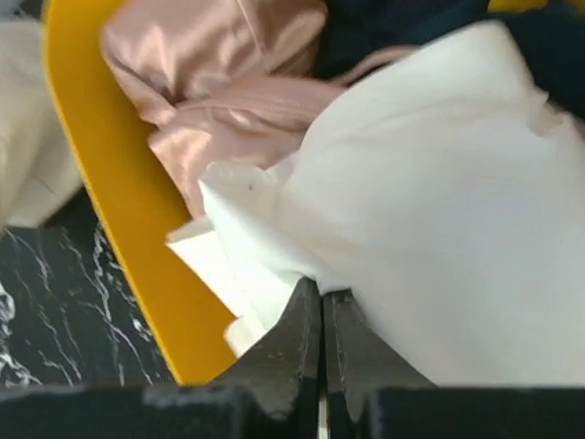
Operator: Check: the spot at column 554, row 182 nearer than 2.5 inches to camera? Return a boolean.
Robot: false
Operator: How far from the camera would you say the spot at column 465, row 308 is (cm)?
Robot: 14.8 centimeters
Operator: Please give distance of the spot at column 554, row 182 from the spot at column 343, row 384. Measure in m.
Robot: 0.110 meters
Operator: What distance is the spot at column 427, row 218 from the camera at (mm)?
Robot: 152 millimeters
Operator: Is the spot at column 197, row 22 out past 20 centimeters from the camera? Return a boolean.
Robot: true
